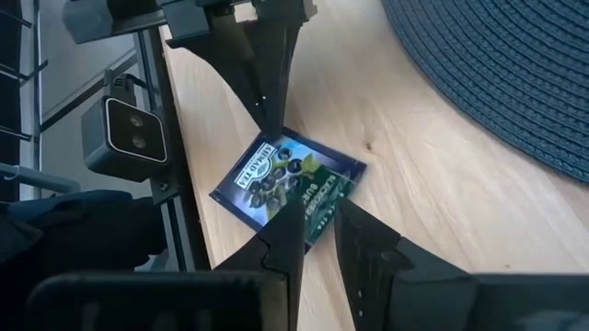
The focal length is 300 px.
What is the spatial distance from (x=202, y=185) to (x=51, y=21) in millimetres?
2794

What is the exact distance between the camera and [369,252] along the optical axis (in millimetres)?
75

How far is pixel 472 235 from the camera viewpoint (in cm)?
13.7

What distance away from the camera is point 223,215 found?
0.20 meters

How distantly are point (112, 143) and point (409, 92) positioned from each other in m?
0.18

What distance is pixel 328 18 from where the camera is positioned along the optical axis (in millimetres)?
202

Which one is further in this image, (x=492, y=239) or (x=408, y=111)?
(x=408, y=111)

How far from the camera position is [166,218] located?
208 millimetres

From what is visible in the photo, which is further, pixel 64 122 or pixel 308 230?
pixel 64 122

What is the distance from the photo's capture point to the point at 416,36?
0.564 feet

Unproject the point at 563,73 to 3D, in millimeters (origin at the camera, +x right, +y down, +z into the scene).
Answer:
(125, -43, 138)

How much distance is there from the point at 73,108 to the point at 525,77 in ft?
7.03

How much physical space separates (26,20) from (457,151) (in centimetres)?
312.5

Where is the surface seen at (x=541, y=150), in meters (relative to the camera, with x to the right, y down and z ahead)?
(0.111, -0.006, 0.133)

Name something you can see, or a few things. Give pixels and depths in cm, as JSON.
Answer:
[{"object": "black frame rail", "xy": [175, 184], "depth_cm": 21.2}]

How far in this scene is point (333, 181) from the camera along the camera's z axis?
0.551 ft

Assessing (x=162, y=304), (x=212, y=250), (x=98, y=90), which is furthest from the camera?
(x=98, y=90)

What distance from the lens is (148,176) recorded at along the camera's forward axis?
0.709 feet
